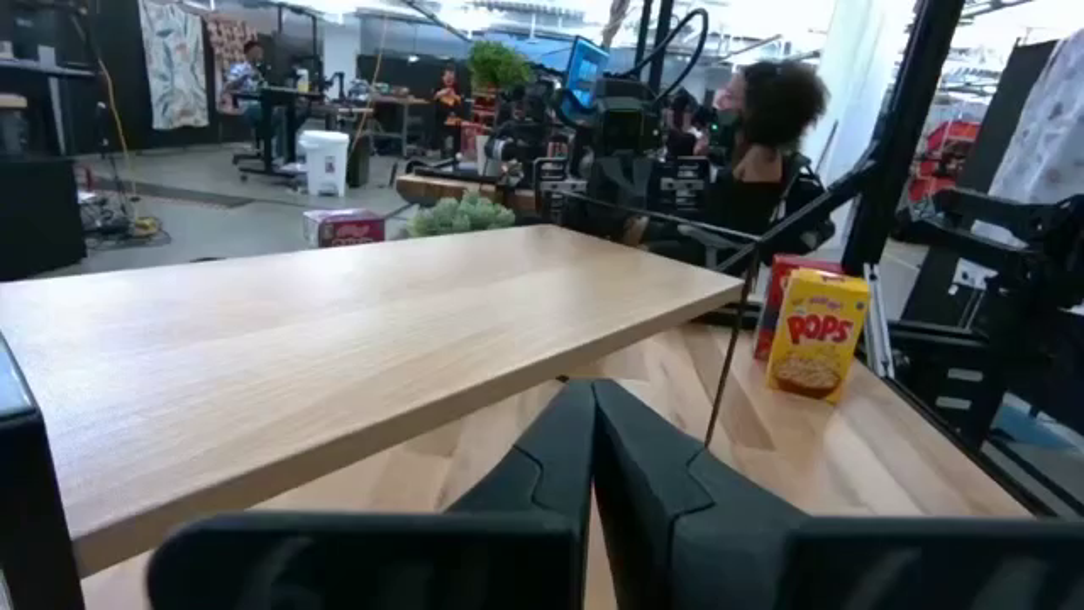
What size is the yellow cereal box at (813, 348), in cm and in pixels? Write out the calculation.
True size: about 12.9 cm
Edge pixels: (802, 393), (832, 275)
Size in pixels = sqrt((832 - 802)^2 + (393 - 275)^2) = 122 px
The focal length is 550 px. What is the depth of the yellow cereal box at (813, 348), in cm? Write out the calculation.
Distance from the camera = focal length * true size / size in pixels = 550 * 12.9 / 122 = 58.2 cm
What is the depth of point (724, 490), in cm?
6.3
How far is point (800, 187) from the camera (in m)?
1.40
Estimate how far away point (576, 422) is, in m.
0.08
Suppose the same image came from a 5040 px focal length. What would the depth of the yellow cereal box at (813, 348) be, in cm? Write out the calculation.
Distance from the camera = focal length * true size / size in pixels = 5040 * 12.9 / 122 = 532.9 cm
